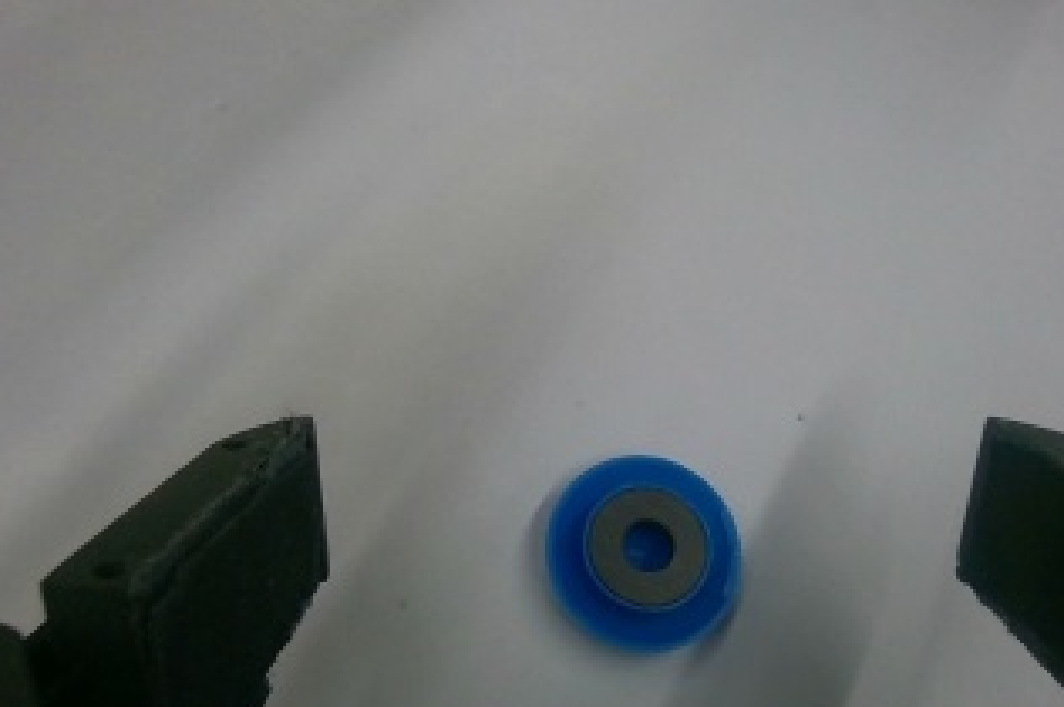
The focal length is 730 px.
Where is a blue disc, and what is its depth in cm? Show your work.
Pixel: (641, 543)
Edge pixels: (643, 456), (643, 651)
Span in the image = 651 − 456 = 195 px
True span ≈ 3.0 cm
Distance = focal length × true span ÷ span in the image = 730 × 3.0 ÷ 195 = 11.2 cm
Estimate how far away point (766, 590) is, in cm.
11.8
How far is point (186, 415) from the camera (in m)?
0.120
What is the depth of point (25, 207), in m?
0.133
